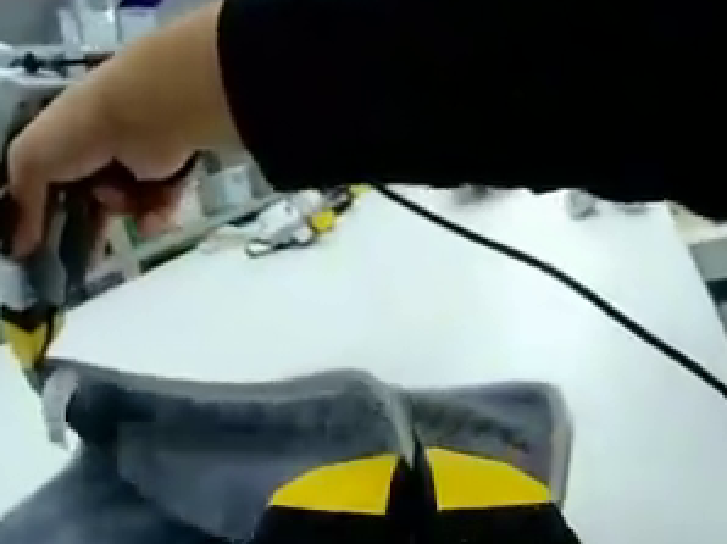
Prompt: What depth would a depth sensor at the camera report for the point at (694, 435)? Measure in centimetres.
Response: 21.5

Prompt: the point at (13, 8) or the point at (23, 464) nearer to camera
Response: point at (23, 464)

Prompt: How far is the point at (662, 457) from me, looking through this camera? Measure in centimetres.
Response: 21.2

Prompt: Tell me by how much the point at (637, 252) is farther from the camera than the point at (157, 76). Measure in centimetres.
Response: 29.0

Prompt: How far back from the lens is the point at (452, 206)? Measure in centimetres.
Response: 99.2

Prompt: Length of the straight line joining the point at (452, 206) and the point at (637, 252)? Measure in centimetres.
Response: 54.2

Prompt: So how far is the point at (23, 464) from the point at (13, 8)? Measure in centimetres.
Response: 328.9

